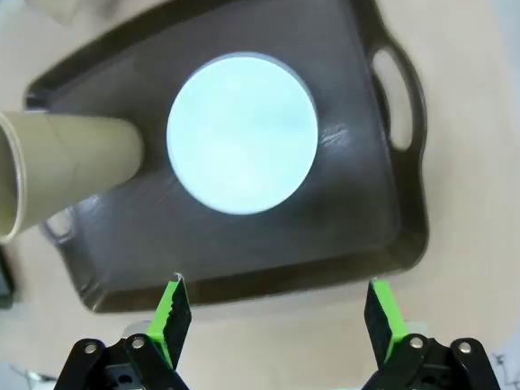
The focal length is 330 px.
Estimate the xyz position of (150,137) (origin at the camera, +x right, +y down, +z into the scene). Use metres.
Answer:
(-0.107, -0.057, 0.306)

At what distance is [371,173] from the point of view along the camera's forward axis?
0.893ft

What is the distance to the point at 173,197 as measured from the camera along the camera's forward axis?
0.314 metres

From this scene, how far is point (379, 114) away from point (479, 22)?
0.140m

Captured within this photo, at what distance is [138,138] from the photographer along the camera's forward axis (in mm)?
304

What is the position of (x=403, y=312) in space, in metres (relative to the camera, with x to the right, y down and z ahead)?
(0.146, 0.121, 0.298)

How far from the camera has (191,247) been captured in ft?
1.058

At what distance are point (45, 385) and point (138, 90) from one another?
0.823 m

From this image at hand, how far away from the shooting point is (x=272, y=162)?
0.232 metres

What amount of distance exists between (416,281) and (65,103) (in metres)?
0.424

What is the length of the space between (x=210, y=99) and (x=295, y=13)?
11.1 cm

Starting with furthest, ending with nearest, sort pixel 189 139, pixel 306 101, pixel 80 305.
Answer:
pixel 80 305, pixel 189 139, pixel 306 101

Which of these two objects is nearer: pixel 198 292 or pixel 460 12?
pixel 460 12

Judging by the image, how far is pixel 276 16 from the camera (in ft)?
0.840

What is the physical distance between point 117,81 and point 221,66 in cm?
14.5

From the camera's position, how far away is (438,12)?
230 mm

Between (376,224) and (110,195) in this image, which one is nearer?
(376,224)

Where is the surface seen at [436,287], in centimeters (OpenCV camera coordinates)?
(17.6, 9.3, 28.5)

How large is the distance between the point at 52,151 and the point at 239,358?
296 mm

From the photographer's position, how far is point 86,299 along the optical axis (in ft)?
1.151

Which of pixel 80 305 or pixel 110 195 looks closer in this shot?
pixel 110 195

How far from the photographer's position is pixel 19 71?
1.088 feet

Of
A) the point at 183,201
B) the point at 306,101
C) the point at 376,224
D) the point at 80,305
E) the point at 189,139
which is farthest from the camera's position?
the point at 80,305
